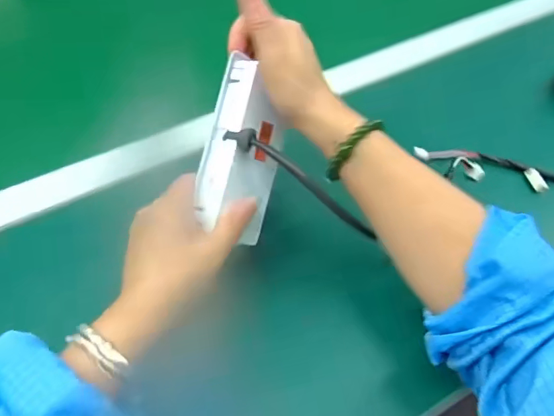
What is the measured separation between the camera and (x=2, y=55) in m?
0.854

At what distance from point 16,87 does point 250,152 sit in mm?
742

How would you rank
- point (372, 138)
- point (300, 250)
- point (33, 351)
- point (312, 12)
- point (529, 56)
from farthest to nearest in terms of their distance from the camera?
point (312, 12) → point (529, 56) → point (300, 250) → point (372, 138) → point (33, 351)

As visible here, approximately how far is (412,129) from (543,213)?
0.464 m

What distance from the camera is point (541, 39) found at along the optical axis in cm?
64.7

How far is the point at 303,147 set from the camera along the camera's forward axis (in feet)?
1.187

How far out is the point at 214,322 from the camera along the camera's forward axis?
348 millimetres

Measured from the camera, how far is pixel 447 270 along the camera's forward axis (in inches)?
11.71

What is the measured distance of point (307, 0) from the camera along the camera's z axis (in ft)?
3.069

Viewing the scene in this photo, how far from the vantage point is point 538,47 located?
0.653 m

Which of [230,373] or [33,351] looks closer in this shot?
[33,351]

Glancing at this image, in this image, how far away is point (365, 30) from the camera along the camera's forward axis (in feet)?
2.987

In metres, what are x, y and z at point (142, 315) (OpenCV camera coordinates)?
(-0.080, 0.064, 0.294)

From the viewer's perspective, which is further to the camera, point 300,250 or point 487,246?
point 300,250

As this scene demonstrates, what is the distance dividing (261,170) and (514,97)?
53.2 centimetres

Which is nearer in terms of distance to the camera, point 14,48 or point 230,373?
point 230,373

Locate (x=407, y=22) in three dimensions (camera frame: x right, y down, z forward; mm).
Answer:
(248, -352, 852)

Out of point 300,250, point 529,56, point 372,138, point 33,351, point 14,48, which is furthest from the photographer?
point 14,48

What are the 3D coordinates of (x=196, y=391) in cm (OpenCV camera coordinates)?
(-5.3, 12.3, 33.4)

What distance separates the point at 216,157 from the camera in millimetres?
340

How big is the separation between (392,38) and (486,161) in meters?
0.513

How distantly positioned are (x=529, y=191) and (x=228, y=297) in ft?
0.982

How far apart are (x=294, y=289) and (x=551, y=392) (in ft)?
0.574
